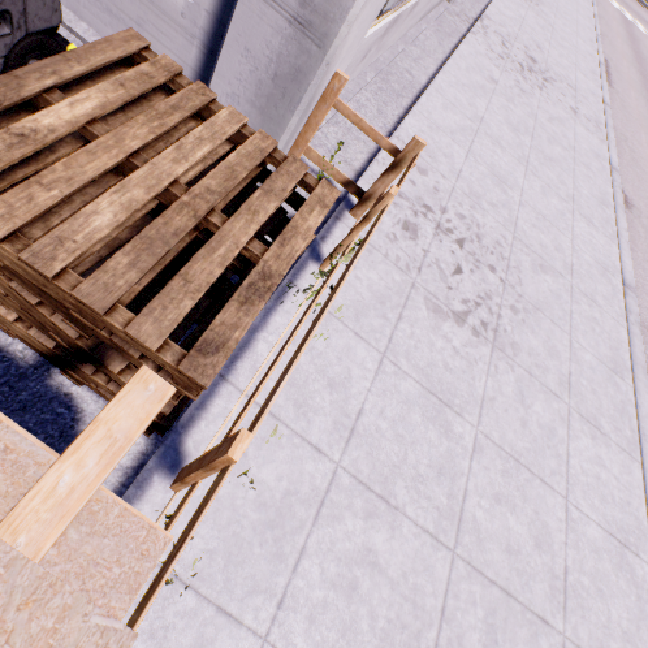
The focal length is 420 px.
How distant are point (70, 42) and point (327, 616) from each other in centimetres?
590

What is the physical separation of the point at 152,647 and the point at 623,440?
5.87 m

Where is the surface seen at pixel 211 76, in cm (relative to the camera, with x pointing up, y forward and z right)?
(251, 400, -115)

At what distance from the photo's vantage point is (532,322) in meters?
5.98

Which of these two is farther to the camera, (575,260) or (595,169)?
(595,169)

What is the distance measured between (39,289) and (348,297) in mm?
2918

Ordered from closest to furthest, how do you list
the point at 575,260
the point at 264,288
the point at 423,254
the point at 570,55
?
the point at 264,288 < the point at 423,254 < the point at 575,260 < the point at 570,55

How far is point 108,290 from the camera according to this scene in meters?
1.93

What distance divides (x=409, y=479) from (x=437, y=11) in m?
12.0

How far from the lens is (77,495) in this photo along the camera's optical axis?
1159mm

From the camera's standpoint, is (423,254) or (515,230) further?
(515,230)

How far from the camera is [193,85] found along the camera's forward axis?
2883 millimetres

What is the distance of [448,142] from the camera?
7268 millimetres

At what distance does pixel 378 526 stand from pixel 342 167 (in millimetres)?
4353

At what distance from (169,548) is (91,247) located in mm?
1916

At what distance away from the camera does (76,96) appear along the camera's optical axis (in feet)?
7.59

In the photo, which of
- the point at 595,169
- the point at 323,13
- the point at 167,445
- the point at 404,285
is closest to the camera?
the point at 167,445

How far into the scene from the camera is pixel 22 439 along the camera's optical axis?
1.17 metres

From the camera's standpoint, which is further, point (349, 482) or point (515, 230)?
point (515, 230)

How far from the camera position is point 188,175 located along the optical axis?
9.14 feet

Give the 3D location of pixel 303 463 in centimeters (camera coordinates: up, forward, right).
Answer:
(-109, 335, -18)

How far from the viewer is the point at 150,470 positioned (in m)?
2.75

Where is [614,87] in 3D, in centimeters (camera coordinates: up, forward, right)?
(994, 1804, 1207)
